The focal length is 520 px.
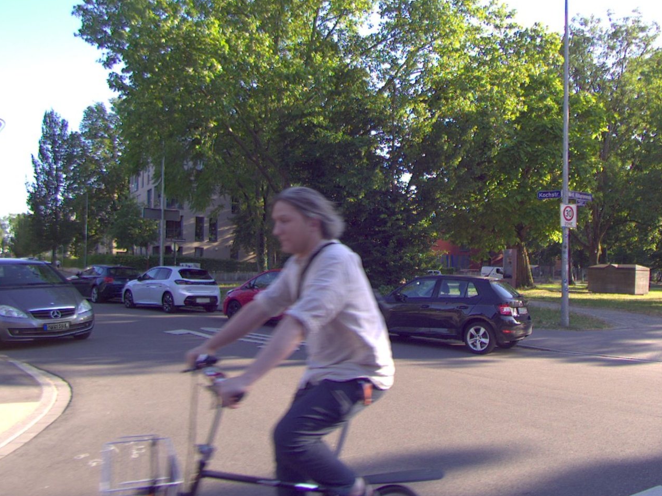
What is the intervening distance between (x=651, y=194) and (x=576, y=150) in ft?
29.7

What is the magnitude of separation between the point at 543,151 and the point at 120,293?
766 inches

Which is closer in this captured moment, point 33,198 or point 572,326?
point 572,326

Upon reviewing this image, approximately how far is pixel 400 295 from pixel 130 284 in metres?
17.2

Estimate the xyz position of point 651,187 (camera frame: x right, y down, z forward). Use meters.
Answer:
(11.01, -2.00, 17.10)

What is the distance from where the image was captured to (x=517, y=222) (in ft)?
98.2

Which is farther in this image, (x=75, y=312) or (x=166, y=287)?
(x=166, y=287)

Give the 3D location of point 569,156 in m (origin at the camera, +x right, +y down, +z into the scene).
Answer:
(11.52, -4.26, 24.30)

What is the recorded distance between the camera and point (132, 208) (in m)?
45.8

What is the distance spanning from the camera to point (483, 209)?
85.5 feet

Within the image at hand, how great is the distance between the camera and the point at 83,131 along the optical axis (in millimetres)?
64693

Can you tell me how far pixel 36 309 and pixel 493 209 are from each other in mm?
21278

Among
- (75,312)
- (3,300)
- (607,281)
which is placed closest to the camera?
(3,300)

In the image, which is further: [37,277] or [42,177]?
[42,177]

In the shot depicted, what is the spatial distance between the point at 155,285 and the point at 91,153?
178 feet

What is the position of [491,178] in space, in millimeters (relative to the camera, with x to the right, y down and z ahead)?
(8850, -3661, 28030)

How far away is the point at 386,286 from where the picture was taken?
213 cm

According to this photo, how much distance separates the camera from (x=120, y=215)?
4545 centimetres

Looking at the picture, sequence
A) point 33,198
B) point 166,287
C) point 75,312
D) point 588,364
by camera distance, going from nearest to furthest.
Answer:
point 588,364, point 75,312, point 166,287, point 33,198

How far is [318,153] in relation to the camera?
21290mm

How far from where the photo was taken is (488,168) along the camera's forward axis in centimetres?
2684

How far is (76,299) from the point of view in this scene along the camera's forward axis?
10441 millimetres

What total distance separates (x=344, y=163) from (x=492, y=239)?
10912mm
